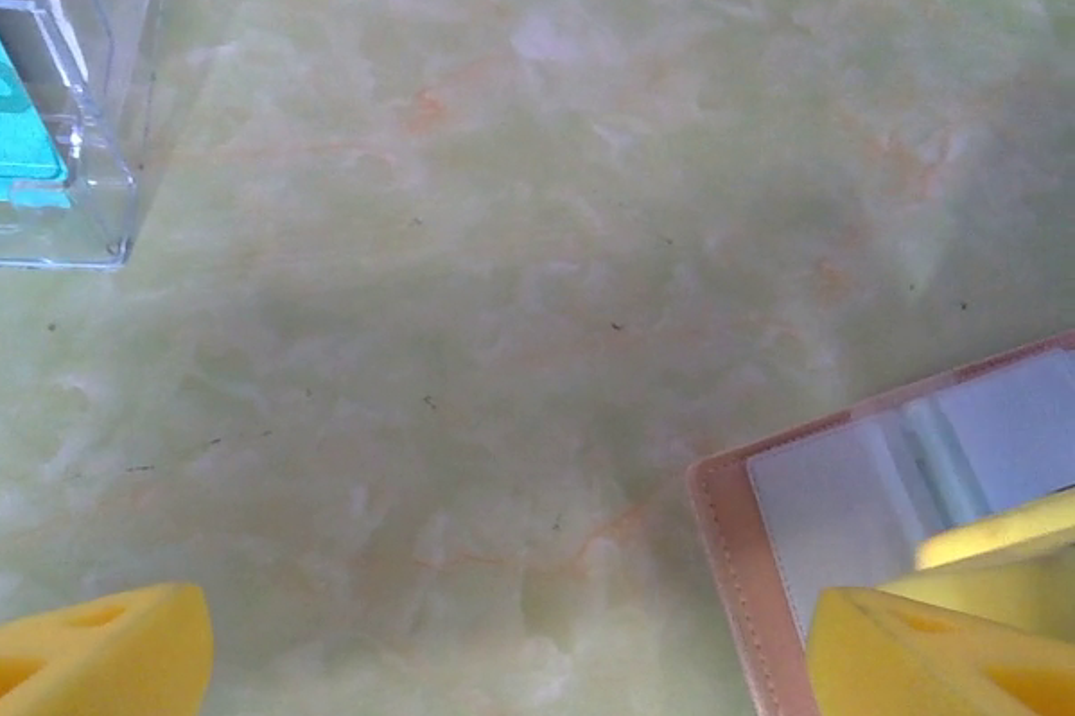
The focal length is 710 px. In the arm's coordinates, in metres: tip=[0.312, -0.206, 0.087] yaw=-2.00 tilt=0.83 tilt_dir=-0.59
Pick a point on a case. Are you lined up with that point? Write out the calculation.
Case: at (47, 11)
Where the gripper would land if lowered straight down: (456, 577)
Gap right in the image ≈ -0.086 m
Gap up in the image ≈ 0.100 m
Image right, in the arm's axes = (cos(yaw), sin(yaw)) = (cos(-2.00), sin(-2.00)) = (-0.416, -0.909)
Image up, in the arm's axes = (-sin(yaw), cos(yaw)) = (0.909, -0.416)
Move = gap right × image right + gap up × image up = -0.086 × (-0.416, -0.909) + 0.100 × (0.909, -0.416) = (0.127, 0.037) m
Target = tip + move = (0.312, -0.206) + (0.127, 0.037) = (0.439, -0.169) m
Length of the move = √(0.127² + 0.037²) = 0.132 m
Lined up (within 0.02 m)? 0.132 ≥ 0.02, so no
